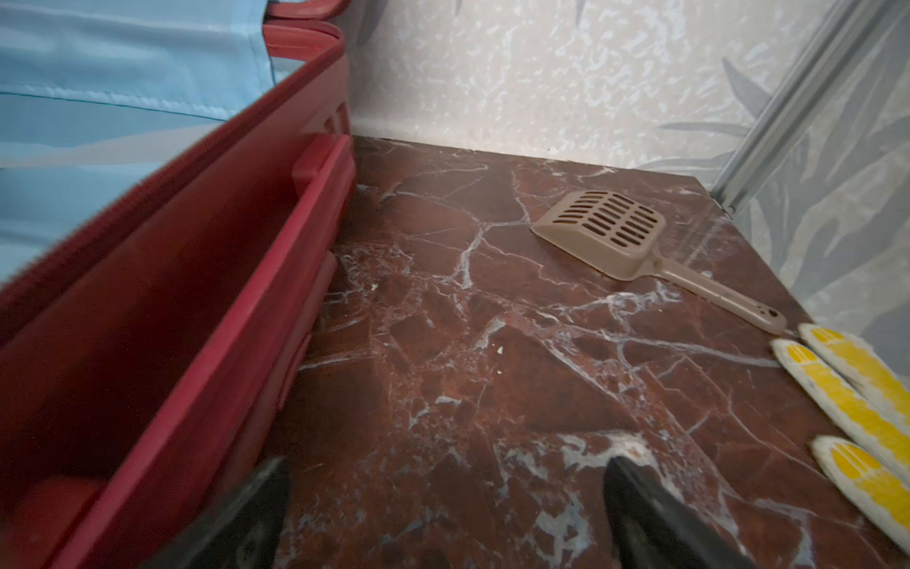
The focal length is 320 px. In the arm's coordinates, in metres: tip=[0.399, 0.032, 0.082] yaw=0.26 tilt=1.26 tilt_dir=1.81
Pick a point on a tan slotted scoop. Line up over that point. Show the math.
Tan slotted scoop: pixel (598, 224)
Going straight down, the gripper lands at: (437, 528)
Gap right in the picture ≈ 0.133 m
Gap up in the picture ≈ 0.201 m
Picture right, in the arm's axes = (cos(yaw), sin(yaw)) = (cos(0.26), sin(0.26)) = (0.966, 0.257)
Picture up, in the arm's axes = (-sin(yaw), cos(yaw)) = (-0.257, 0.966)
Move = gap right × picture right + gap up × picture up = 0.133 × (0.966, 0.257) + 0.201 × (-0.257, 0.966) = (0.077, 0.228) m
Target = tip + move = (0.399, 0.032) + (0.077, 0.228) = (0.476, 0.260) m
Distance to move = √(0.077² + 0.228²) = 0.241 m
Lined up to begin with (within 0.02 m)? 0.241 ≥ 0.02, so no
